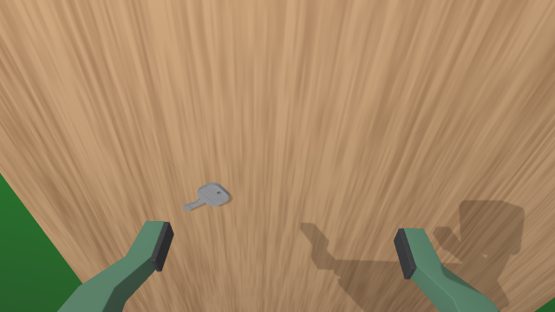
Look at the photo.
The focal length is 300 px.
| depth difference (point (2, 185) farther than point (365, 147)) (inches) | 53 |
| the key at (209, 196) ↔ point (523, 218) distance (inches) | 11 |
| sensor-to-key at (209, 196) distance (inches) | 10 |
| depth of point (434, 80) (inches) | 7 |
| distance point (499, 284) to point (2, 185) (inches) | 81 |
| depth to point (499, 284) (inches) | 13 |
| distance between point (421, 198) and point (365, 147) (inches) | 3 |
